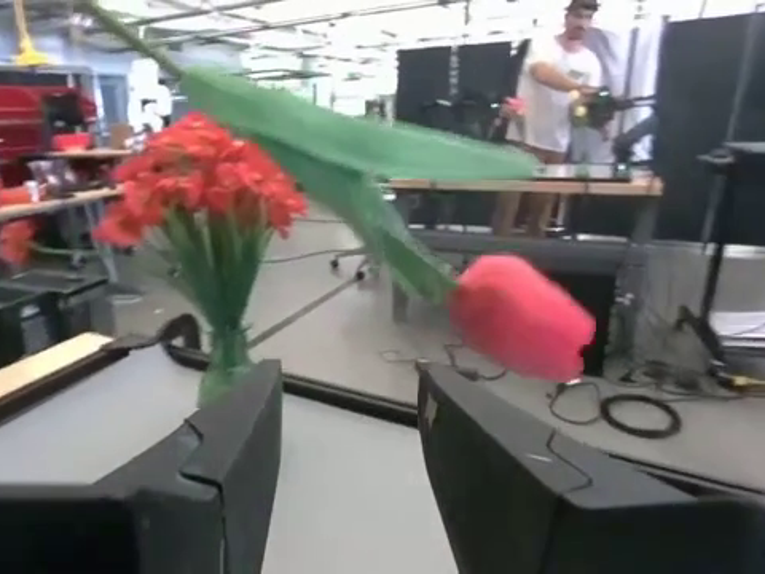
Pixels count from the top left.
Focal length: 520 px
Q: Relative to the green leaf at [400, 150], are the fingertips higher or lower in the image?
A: lower
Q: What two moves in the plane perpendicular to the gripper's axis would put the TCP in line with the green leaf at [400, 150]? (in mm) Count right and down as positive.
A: 14, -43
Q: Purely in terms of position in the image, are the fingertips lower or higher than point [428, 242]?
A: lower
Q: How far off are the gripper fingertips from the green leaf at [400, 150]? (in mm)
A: 60
